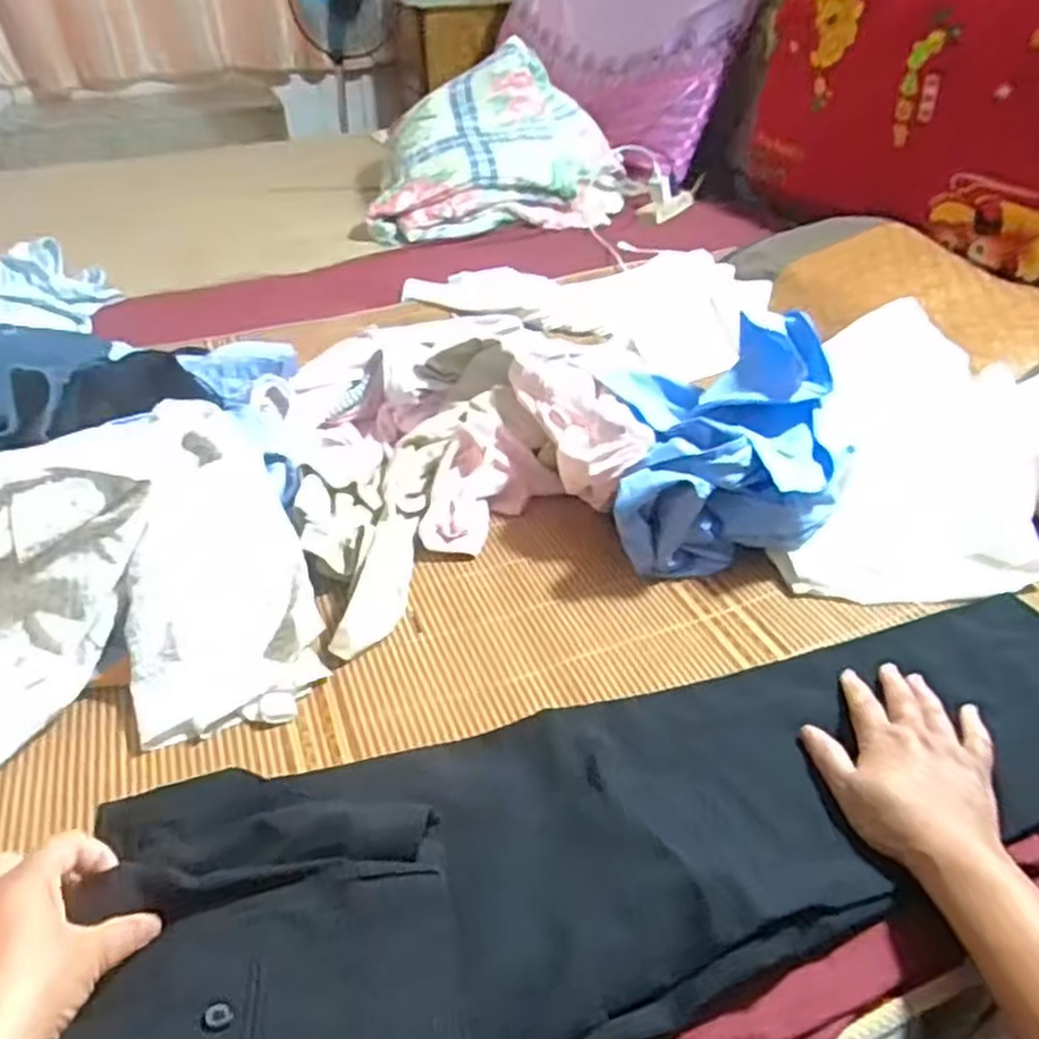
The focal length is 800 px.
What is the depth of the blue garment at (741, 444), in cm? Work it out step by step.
Edge pixels: (744, 312), (744, 549)
Physical size ≈ 24.2 cm
Apparent size = 549 - 312 = 237 px
Depth = focal length · physical size / apparent size = 800 · 24.2 / 237 = 81.7 cm
